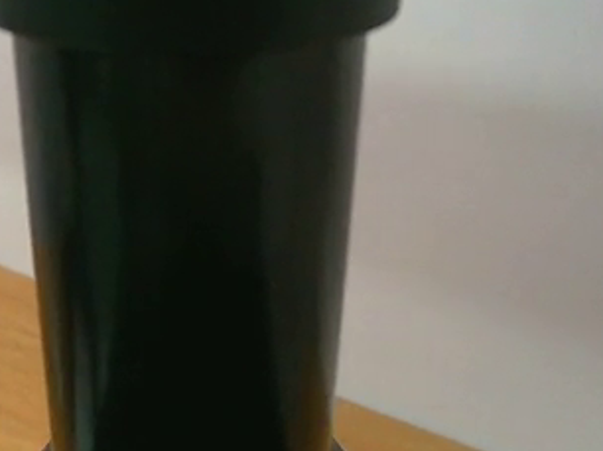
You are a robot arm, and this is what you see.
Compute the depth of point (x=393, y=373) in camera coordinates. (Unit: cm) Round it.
58 centimetres

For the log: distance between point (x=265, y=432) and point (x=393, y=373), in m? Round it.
0.53 metres

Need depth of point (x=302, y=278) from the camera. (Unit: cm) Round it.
6 centimetres

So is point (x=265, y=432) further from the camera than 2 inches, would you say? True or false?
True

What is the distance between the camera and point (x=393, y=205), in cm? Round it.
53 centimetres

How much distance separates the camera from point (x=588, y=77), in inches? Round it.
18 inches

